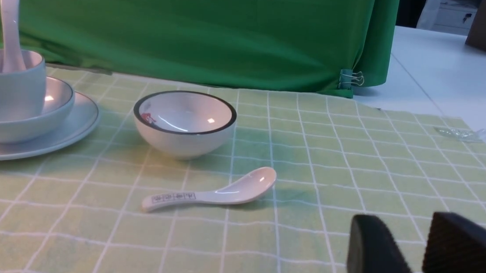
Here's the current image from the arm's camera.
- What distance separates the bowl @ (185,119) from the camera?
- 455 mm.
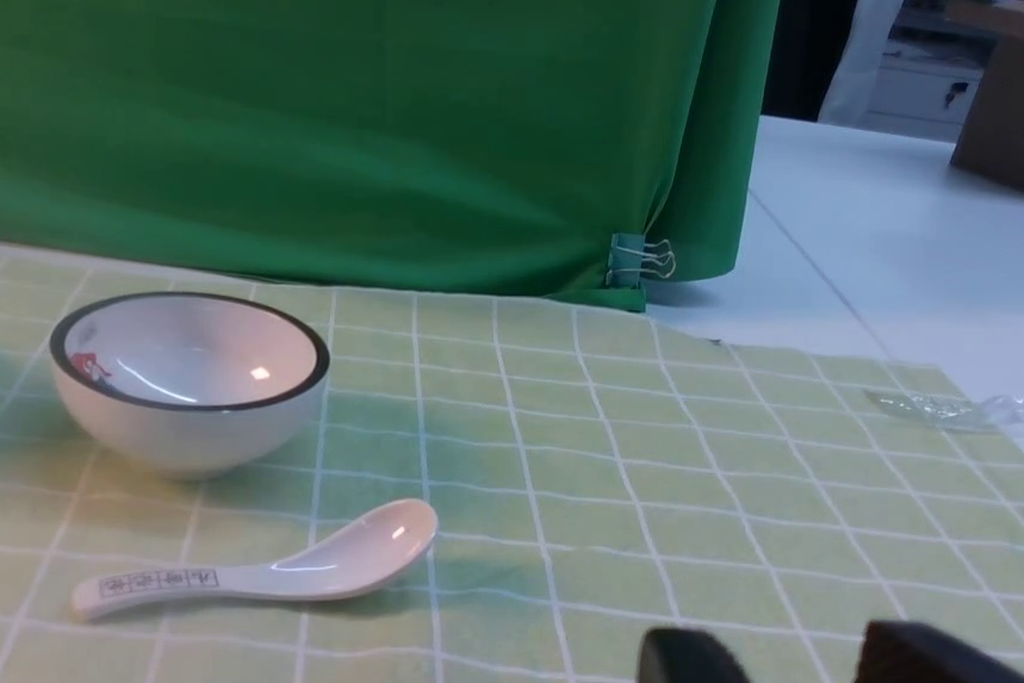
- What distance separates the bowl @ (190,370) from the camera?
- 454 mm.
